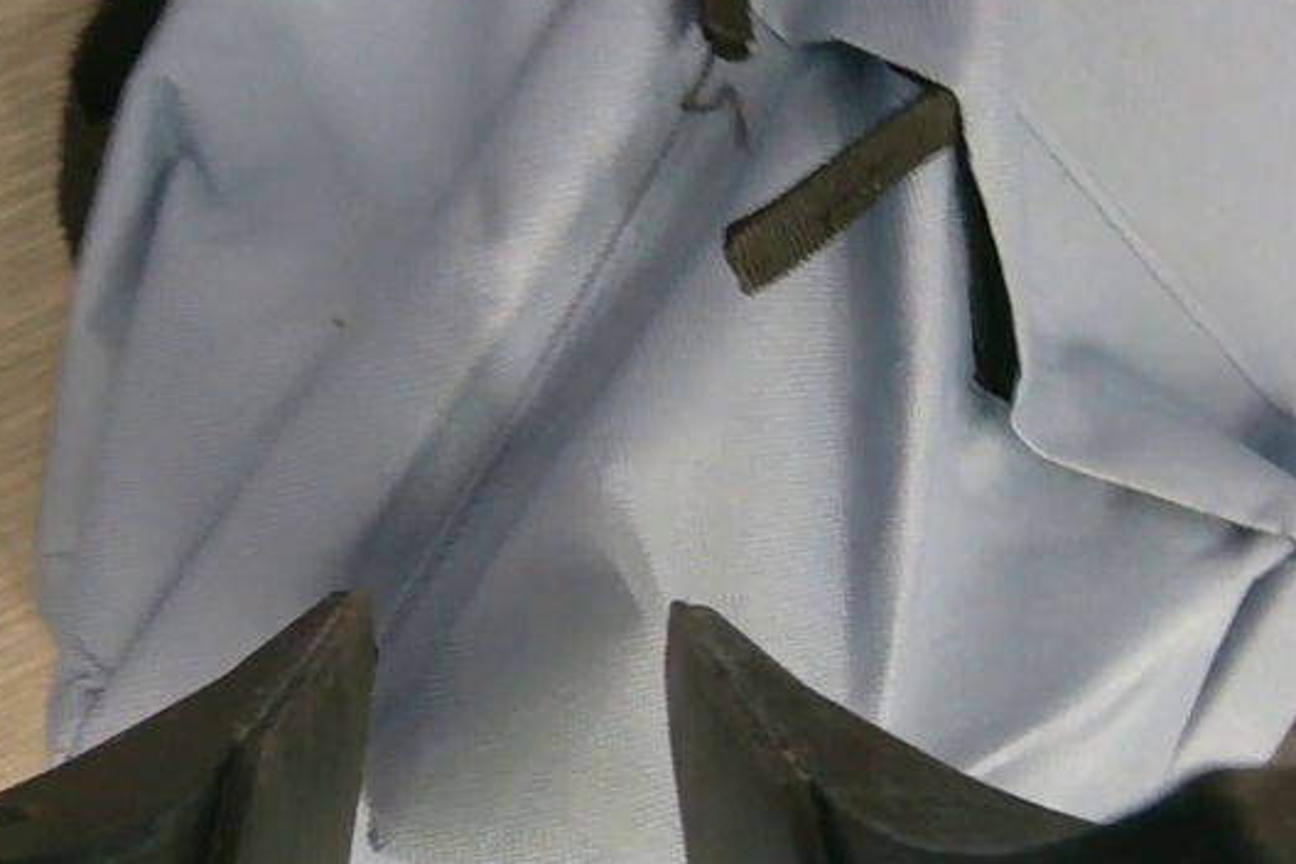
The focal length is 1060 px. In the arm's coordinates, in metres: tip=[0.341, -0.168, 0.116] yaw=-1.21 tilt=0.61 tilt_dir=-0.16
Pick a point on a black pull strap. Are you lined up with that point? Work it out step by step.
Black pull strap: at (789, 229)
Where the gripper would land if lowered straight down: (492, 585)
Gap right in the picture ~ 0.042 m
Gap up in the picture ~ 0.051 m
Picture right, in the arm's axes = (cos(yaw), sin(yaw)) = (cos(-1.21), sin(-1.21)) = (0.353, -0.936)
Picture up, in the arm's axes = (-sin(yaw), cos(yaw)) = (0.936, 0.353)
Move = gap right * picture right + gap up * picture up = 0.042 * (0.353, -0.936) + 0.051 * (0.936, 0.353) = (0.063, -0.021) m
New position = tip + move = (0.341, -0.168) + (0.063, -0.021) = (0.404, -0.189) m
Length of the move = sqrt(0.063**2 + (-0.021)**2) = 0.066 m
Lined up (within 0.02 m)? 0.066 >= 0.02, so no
